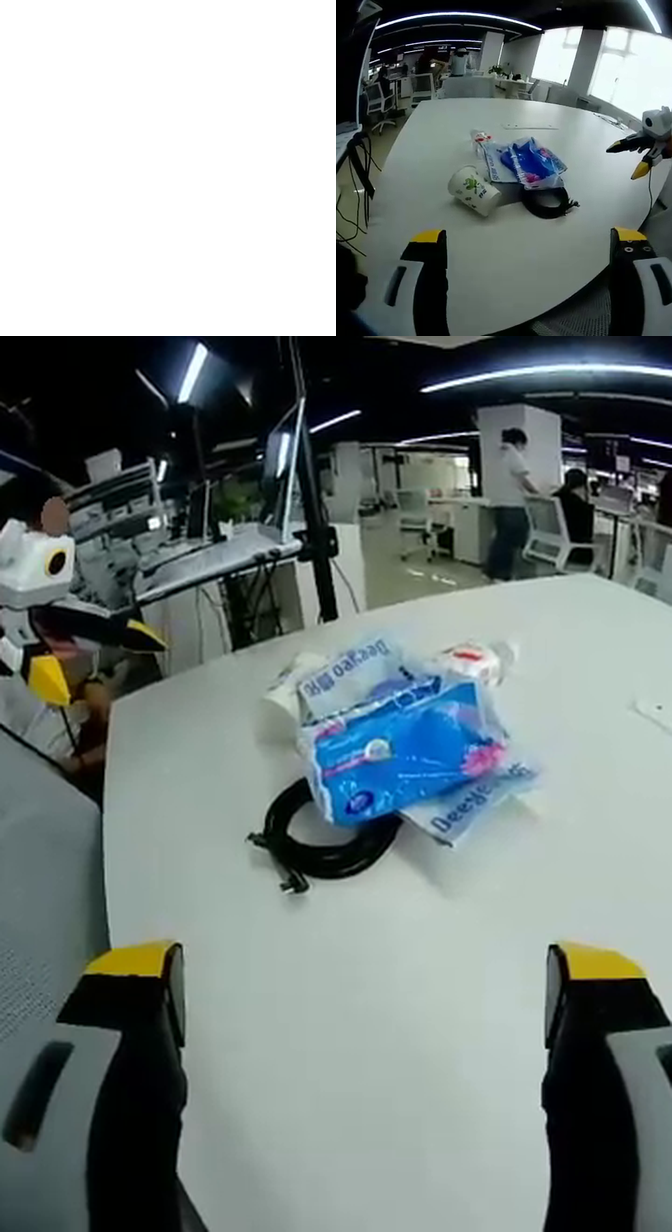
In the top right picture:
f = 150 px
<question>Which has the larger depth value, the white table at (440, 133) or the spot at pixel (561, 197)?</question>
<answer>white table at (440, 133)</answer>
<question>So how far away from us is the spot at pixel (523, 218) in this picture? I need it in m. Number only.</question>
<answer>0.272</answer>
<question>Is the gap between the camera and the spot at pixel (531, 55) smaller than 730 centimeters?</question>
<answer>Yes.</answer>
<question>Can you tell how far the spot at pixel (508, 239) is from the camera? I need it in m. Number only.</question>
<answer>0.233</answer>
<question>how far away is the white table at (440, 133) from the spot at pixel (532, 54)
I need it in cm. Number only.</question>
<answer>508.6</answer>
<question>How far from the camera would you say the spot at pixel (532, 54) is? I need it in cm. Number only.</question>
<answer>384.7</answer>
